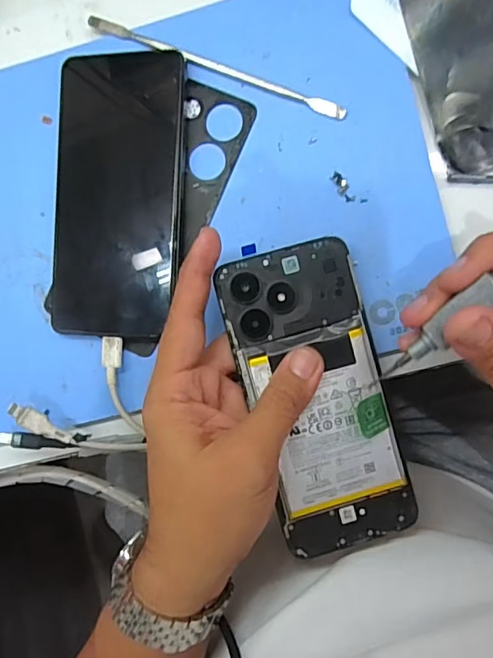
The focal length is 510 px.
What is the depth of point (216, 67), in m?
0.296
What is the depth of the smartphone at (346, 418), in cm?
27.5
